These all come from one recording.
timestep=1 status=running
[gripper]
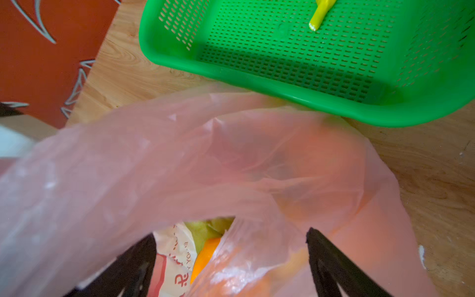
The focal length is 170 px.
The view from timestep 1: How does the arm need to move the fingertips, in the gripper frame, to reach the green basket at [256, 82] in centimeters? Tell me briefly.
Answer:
It's 2.8 centimetres right, 6.4 centimetres up and 11.7 centimetres forward.
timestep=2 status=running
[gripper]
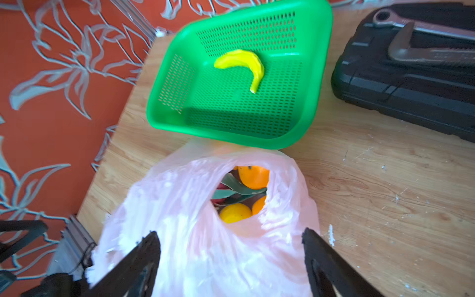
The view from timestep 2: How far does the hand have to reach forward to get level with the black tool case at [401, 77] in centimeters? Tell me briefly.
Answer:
Around 16.8 centimetres forward.
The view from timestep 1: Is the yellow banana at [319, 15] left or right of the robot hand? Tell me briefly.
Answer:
I'm going with right.
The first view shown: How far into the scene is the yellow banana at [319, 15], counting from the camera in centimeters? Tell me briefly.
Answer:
23.3 centimetres.
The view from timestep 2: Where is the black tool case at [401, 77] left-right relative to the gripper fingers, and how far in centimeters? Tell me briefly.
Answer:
22.6 centimetres right, more or less.
